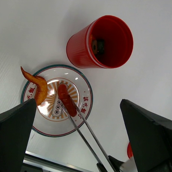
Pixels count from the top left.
Operator: The reddish-brown sausage at pixel 66,99 - right of the hand or not? (Y/N)
Robot: N
Operator: how much to nudge the hand left or right for the small black-and-white roll at pixel 99,45
No need to be exact. Write numbers in words.
Robot: Right by five centimetres
Operator: From the camera, how far is the small black-and-white roll at pixel 99,45? No need to be exact. Write numbers in words.
Robot: Forty centimetres
